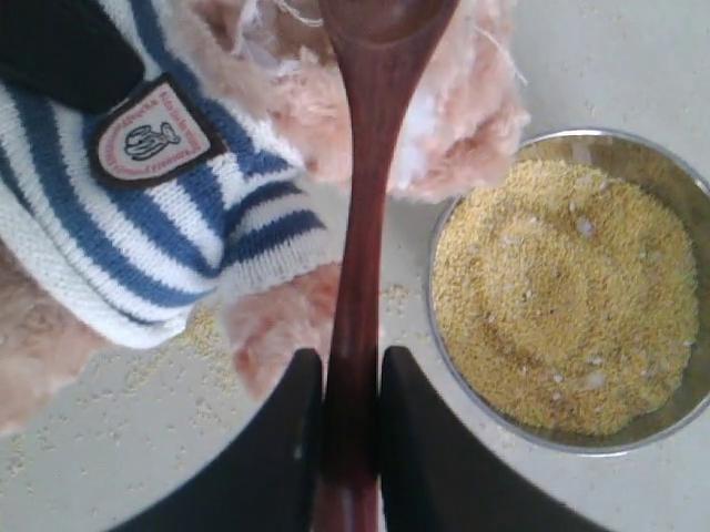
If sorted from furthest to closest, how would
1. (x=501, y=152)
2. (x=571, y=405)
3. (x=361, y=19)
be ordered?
1. (x=571, y=405)
2. (x=501, y=152)
3. (x=361, y=19)

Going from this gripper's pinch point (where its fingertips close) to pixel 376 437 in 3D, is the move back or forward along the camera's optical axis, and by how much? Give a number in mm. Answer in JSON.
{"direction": "back", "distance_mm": 19}

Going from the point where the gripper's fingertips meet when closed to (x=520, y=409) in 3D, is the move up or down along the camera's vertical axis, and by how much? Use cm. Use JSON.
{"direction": "down", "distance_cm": 4.2}

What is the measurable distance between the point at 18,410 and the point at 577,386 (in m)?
0.218

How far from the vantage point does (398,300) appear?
0.987 ft

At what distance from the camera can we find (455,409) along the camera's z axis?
0.963 feet

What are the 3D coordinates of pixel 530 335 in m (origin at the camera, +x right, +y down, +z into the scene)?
(0.084, 0.043, 0.257)

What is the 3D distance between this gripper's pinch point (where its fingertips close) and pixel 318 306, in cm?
4.7

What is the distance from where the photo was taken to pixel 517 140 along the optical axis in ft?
0.699

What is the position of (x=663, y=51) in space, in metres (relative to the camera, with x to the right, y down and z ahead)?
(0.177, -0.109, 0.313)

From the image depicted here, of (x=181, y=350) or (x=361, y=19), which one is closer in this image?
(x=361, y=19)

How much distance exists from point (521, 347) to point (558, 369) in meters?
0.019

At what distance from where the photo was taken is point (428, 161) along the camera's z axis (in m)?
0.197

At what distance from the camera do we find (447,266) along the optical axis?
25.5 centimetres

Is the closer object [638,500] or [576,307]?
[576,307]

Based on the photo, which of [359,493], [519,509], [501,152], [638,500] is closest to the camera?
[519,509]

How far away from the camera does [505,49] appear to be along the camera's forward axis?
0.172 m

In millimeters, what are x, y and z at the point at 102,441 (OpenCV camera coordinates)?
(-134, 107, 297)

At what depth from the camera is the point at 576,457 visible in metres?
0.289

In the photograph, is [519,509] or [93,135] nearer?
[519,509]

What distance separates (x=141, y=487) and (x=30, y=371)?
0.162 metres

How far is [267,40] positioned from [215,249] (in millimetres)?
65

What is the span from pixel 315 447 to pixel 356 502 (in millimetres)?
12

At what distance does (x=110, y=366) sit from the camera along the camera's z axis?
11.90 inches

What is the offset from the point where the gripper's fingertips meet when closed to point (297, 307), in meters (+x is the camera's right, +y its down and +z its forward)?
(-0.016, -0.013, 0.044)

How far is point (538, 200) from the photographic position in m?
0.269

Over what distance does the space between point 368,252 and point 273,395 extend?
33 mm
